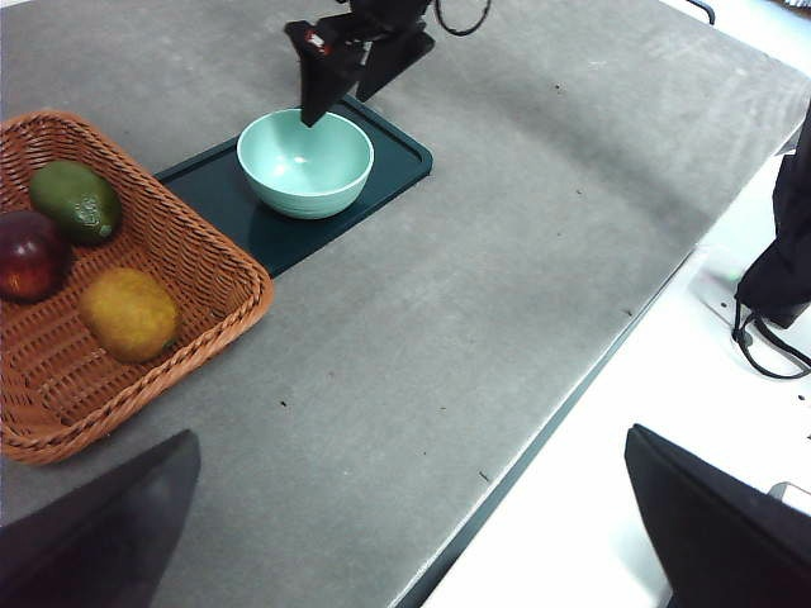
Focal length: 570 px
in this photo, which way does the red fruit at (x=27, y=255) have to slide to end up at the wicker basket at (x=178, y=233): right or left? right
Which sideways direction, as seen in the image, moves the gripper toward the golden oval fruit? left
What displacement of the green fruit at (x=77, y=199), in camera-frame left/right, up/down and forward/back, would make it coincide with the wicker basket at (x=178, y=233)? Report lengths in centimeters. 7.4 right; 2.5 down; 0.7 forward
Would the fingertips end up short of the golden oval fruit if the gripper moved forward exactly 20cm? Yes.
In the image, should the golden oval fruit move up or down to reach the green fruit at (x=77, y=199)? up
